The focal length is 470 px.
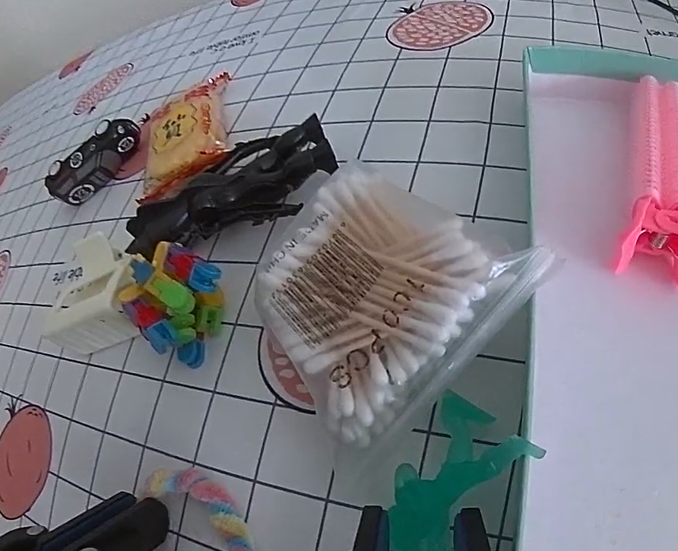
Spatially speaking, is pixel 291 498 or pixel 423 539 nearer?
pixel 423 539

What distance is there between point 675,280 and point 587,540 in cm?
9.9

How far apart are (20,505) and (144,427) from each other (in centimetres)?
10.9

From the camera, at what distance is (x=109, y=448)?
0.614 ft

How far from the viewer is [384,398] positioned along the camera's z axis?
13.0cm

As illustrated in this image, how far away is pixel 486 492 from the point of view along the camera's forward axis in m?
0.13

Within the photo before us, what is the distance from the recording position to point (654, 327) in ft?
0.44

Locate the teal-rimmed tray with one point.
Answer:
(527, 333)

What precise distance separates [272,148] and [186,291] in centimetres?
9.5

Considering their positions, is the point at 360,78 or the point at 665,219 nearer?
the point at 665,219

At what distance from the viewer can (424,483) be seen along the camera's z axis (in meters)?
0.12

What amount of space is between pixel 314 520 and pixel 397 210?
0.356 feet

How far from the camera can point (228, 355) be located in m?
0.19

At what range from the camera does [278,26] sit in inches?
13.14

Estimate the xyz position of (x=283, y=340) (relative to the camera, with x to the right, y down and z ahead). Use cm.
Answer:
(-1.8, 2.0, 14.9)

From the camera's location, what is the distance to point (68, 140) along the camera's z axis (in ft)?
1.22

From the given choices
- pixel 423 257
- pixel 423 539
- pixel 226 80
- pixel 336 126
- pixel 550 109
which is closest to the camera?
pixel 423 539

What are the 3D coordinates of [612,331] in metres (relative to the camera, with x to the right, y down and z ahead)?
(0.092, 0.015, 0.139)
